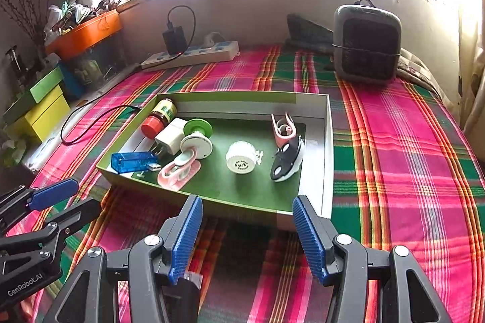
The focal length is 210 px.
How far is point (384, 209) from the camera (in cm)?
15.2
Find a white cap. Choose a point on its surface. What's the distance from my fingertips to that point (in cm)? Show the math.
Where the fingertips would meet: pixel (247, 205), depth ≈ 12.9 cm
White cap: pixel (241, 156), depth ≈ 18.7 cm
Ahead = object depth - fingertip depth = 18.7 - 12.9 = 5.8 cm
Right of the fingertips ≈ -0.5 cm
Down from the fingertips ≈ -2.9 cm
Distance = sqrt(ahead^2 + right^2 + down^2) = sqrt(5.8^2 + (-0.5)^2 + (-2.9)^2) = 6.5 cm
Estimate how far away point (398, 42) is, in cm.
22.9
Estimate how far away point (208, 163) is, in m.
0.221
